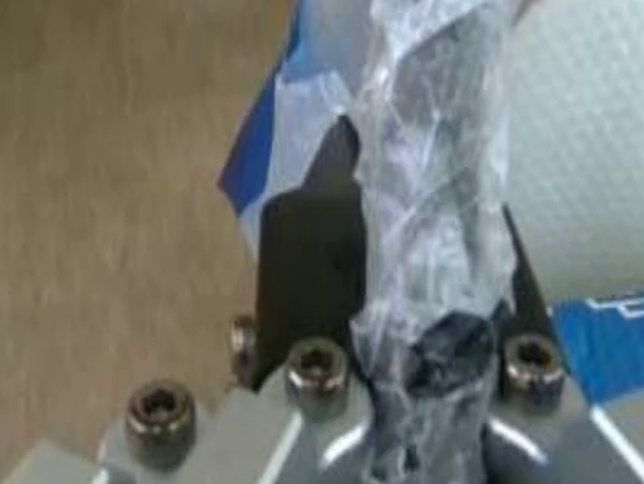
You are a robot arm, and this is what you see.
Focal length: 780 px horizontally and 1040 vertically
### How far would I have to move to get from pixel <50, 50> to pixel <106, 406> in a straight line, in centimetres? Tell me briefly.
Just about 23.9 centimetres.

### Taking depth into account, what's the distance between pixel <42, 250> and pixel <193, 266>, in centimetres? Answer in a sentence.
It comes to 10.3 centimetres.

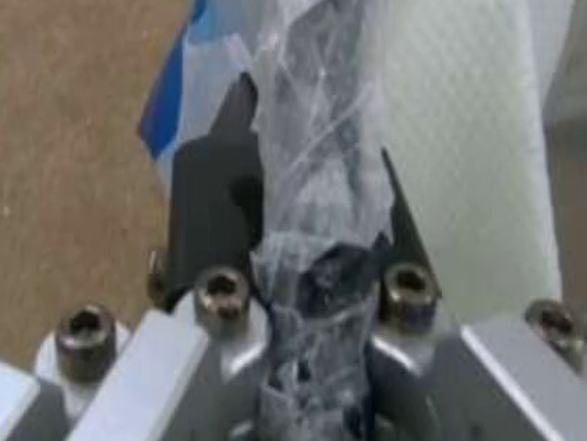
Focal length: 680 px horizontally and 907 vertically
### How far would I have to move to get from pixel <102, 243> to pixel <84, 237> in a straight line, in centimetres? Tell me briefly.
Just about 1.3 centimetres.

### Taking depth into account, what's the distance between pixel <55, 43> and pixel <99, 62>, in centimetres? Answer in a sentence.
It comes to 3.4 centimetres.

